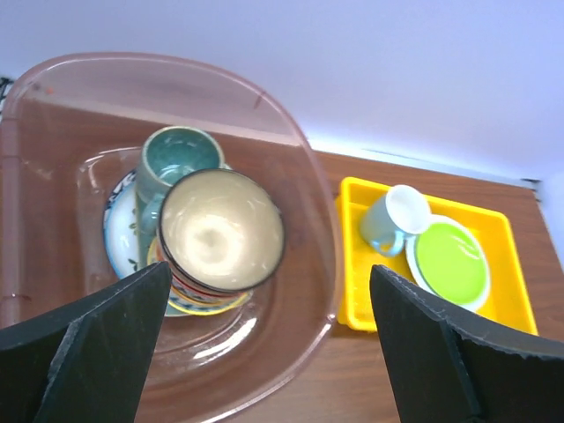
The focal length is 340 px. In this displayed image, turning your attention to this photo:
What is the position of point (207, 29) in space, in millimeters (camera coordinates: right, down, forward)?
(-109, -251, 462)

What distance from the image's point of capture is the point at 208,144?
1.396 feet

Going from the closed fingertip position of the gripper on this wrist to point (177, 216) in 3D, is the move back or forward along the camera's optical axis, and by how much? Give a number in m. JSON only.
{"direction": "forward", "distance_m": 0.173}

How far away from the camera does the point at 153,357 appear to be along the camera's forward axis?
0.433m

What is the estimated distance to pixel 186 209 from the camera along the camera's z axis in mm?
330

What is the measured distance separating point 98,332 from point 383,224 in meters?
0.495

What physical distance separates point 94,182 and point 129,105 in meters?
0.122

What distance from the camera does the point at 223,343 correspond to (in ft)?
1.535

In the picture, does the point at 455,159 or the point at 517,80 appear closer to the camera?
the point at 517,80

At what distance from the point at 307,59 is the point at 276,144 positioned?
0.481 ft

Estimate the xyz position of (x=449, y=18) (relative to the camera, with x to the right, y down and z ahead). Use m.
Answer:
(0.221, -0.267, 0.463)

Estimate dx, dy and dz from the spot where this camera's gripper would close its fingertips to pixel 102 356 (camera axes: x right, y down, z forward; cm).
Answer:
(-4.2, 1.4, -5.5)

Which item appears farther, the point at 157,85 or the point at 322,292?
the point at 157,85

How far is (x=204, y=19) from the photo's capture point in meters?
0.448

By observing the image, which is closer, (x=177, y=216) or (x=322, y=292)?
(x=177, y=216)

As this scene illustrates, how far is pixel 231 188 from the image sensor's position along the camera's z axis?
1.176 ft

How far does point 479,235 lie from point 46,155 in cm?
78.0

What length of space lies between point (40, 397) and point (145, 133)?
527 millimetres

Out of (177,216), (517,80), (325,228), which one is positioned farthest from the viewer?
(517,80)

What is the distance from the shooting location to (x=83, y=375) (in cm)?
8.4

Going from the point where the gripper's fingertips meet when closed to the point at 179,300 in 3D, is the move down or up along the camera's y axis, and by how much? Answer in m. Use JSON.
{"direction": "down", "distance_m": 0.064}

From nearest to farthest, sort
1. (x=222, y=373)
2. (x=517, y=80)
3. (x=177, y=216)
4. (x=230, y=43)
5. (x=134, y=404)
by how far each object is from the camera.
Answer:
(x=134, y=404) < (x=177, y=216) < (x=222, y=373) < (x=230, y=43) < (x=517, y=80)

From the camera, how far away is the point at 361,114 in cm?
63.4

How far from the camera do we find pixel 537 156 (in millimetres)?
792

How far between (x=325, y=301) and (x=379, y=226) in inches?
8.56

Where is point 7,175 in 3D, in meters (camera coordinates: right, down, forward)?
(-0.256, -0.035, 0.311)

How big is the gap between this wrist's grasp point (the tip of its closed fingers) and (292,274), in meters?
0.402
